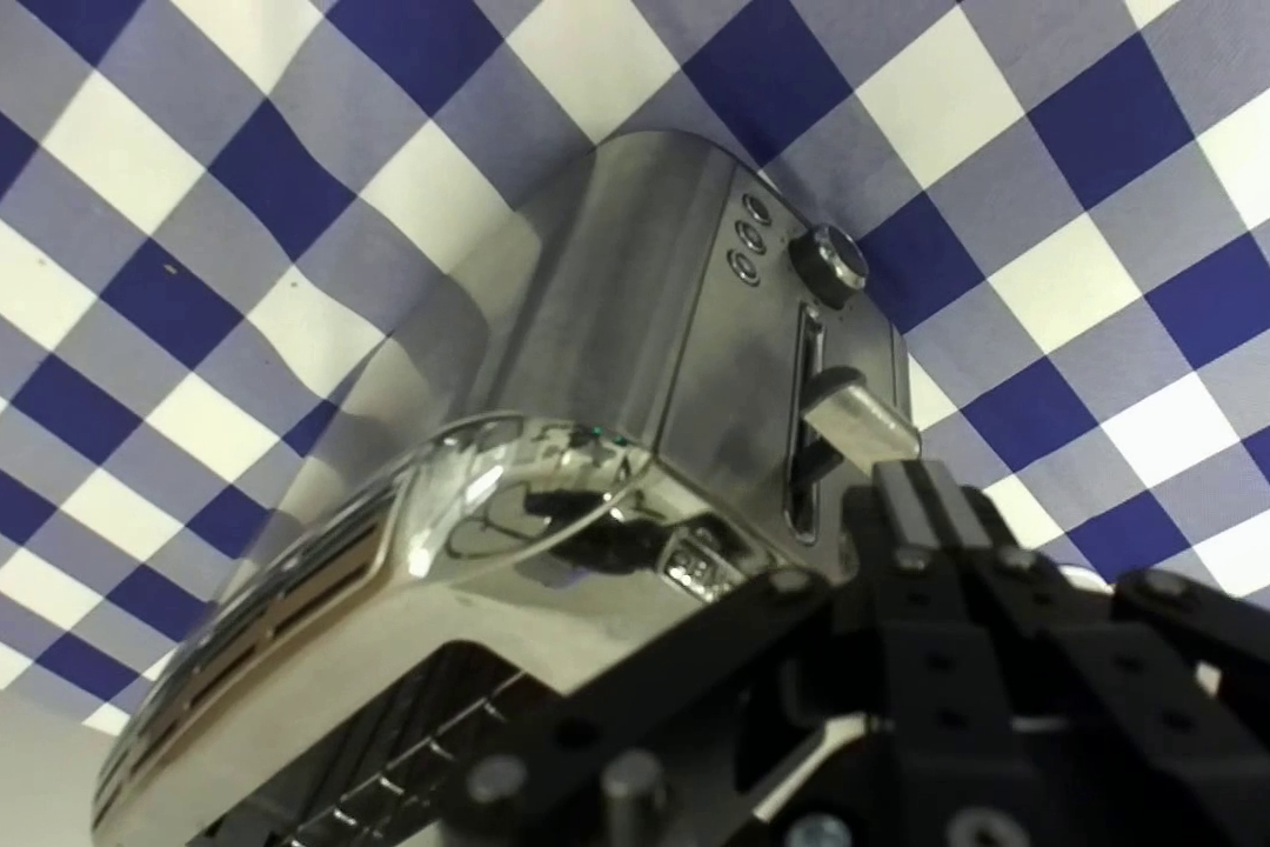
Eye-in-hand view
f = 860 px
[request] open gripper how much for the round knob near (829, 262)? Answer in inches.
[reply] 0.9
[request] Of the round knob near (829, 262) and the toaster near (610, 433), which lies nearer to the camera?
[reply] toaster
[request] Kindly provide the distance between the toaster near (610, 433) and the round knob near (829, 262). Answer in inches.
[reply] 4.7
